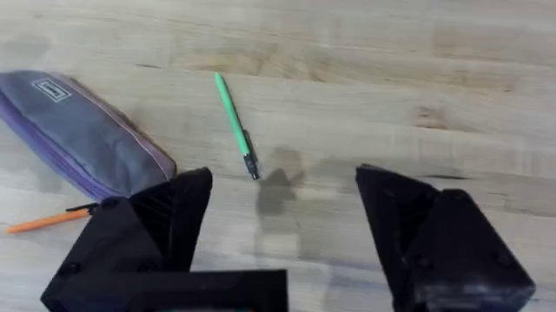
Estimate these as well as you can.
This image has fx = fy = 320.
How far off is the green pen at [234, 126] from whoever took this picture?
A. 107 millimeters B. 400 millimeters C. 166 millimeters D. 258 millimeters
B.
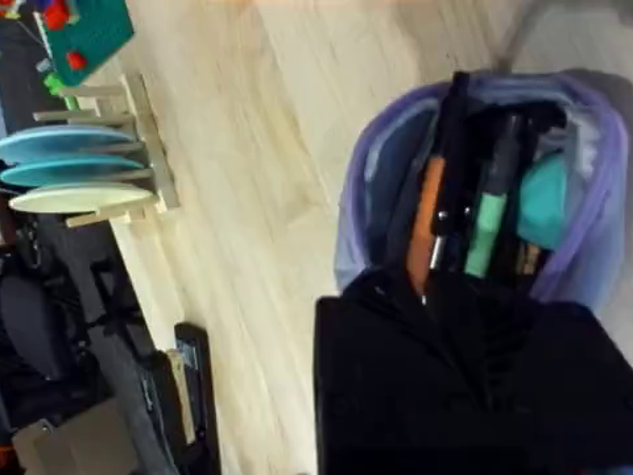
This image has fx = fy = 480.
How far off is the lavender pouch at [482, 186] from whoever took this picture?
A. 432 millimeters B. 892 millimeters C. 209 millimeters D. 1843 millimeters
C.
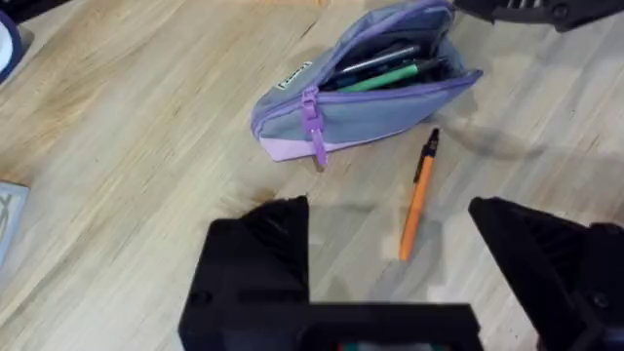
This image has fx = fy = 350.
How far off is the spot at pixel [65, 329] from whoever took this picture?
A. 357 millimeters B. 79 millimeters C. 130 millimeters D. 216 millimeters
A.
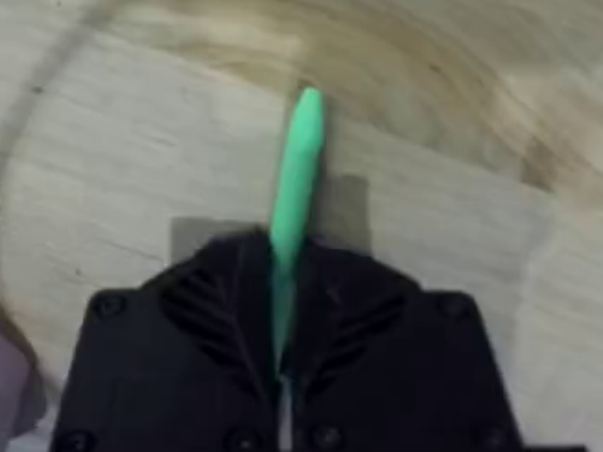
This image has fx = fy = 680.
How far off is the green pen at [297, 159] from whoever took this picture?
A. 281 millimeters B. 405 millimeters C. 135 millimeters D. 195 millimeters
D.
